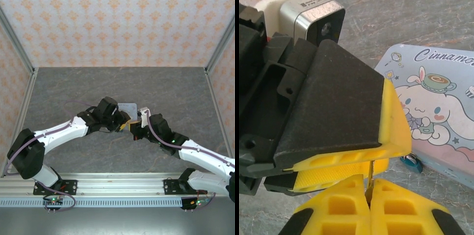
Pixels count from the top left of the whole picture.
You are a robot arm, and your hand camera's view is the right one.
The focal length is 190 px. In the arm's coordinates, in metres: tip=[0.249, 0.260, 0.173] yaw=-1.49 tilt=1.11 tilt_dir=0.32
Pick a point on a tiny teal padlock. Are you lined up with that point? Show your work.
Tiny teal padlock: at (414, 163)
Where the gripper would land if it went straight down: (372, 188)
Error right in the picture ≈ -0.005 m (as if seen from straight overhead; perspective puts the point's pixel right of the landing spot)
Error up in the picture ≈ 0.057 m
Picture right, in the arm's axes = (cos(yaw), sin(yaw)) = (cos(-1.49), sin(-1.49)) = (0.081, -0.997)
Picture up, in the arm's axes = (-sin(yaw), cos(yaw)) = (0.997, 0.081)
Move = error right × picture right + error up × picture up = -0.005 × (0.081, -0.997) + 0.057 × (0.997, 0.081) = (0.056, 0.010) m
Target = tip + move = (0.249, 0.260) + (0.056, 0.010) = (0.305, 0.270) m
Length of the move = √(0.056² + 0.010²) = 0.057 m
Lined up (within 0.02 m)? 0.057 ≥ 0.02, so no
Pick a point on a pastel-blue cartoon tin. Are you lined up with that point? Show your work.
Pastel-blue cartoon tin: at (458, 118)
Where the gripper would land if it went straight down: (372, 188)
Error right in the picture ≈ 0.051 m
Error up in the picture ≈ 0.077 m
Picture right, in the arm's axes = (cos(yaw), sin(yaw)) = (cos(-1.49), sin(-1.49)) = (0.081, -0.997)
Picture up, in the arm's axes = (-sin(yaw), cos(yaw)) = (0.997, 0.081)
Move = error right × picture right + error up × picture up = 0.051 × (0.081, -0.997) + 0.077 × (0.997, 0.081) = (0.081, -0.045) m
Target = tip + move = (0.249, 0.260) + (0.081, -0.045) = (0.330, 0.215) m
Length of the move = √(0.081² + (-0.045)²) = 0.093 m
Lined up (within 0.02 m)? 0.093 ≥ 0.02, so no
